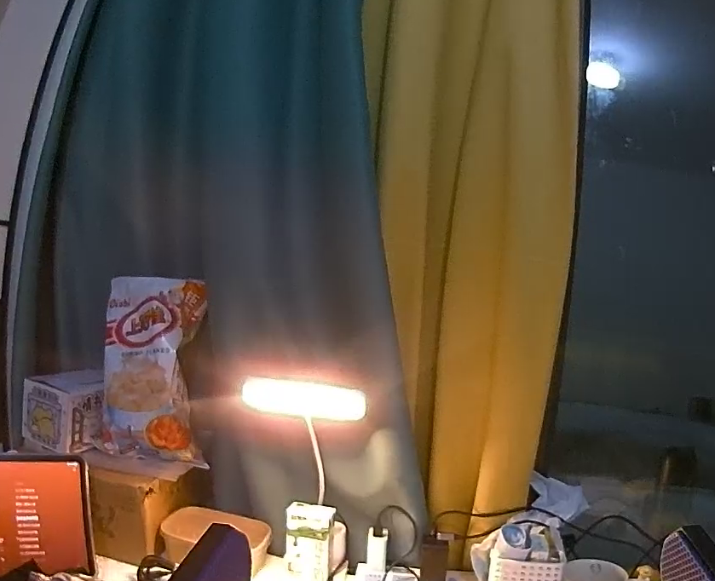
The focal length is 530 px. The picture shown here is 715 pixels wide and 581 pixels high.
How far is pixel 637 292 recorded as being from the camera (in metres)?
0.74

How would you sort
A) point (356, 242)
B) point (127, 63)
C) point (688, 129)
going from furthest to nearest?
1. point (127, 63)
2. point (688, 129)
3. point (356, 242)

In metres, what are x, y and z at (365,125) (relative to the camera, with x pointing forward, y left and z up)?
(0.631, -0.004, 0.204)

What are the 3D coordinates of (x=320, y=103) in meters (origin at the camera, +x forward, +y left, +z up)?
(0.701, 0.058, 0.260)

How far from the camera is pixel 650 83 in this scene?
73.7 centimetres

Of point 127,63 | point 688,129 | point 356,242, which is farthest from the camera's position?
point 127,63

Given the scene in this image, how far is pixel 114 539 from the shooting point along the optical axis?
67.5cm

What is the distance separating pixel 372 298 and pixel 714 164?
631 mm

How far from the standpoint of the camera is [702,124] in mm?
735

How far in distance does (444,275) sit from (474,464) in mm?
263

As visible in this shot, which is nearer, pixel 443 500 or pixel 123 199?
pixel 443 500

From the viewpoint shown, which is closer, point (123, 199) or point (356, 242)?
point (356, 242)

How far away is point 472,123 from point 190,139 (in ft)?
1.55

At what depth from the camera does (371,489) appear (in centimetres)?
70.8

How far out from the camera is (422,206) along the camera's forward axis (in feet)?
2.21

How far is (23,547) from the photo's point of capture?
21.82 inches

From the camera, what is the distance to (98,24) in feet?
2.69

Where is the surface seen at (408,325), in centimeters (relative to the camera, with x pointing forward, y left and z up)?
(69.8, -6.8, -4.6)

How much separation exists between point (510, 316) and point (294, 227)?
12.54 inches

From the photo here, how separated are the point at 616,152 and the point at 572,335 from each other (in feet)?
1.00

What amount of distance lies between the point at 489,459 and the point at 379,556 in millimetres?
226

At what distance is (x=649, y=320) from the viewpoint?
73.2cm
